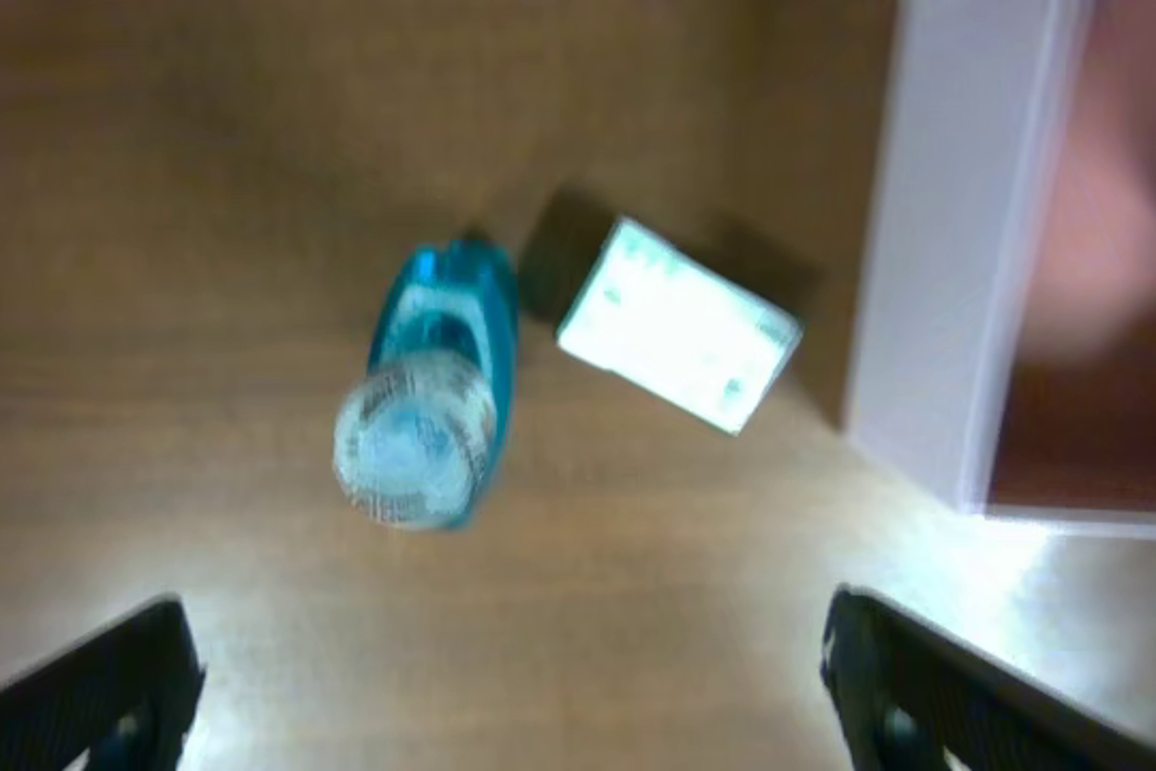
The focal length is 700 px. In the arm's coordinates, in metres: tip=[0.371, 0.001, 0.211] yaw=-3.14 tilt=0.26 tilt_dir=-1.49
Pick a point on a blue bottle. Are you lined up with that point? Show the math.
Blue bottle: pixel (429, 480)
Going straight down, the gripper lands at: (529, 366)
Error right in the image ≈ -0.025 m
Error up in the image ≈ -0.010 m
Image right, in the arm's axes = (cos(yaw), sin(yaw)) = (cos(-3.14), sin(-3.14)) = (-1.000, -0.002)
Image up, in the arm's axes = (-sin(yaw), cos(yaw)) = (0.002, -1.000)
Move = error right · image right + error up · image up = -0.025 · (-1.000, -0.002) + (-0.010) · (0.002, -1.000) = (0.025, 0.010) m
Goal = tip + move = (0.371, 0.001) + (0.025, 0.010) = (0.396, 0.011) m
Length of the move = √(0.025² + 0.010²) = 0.027 m
Lined up (within 0.02 m)? 0.027 ≥ 0.02, so no
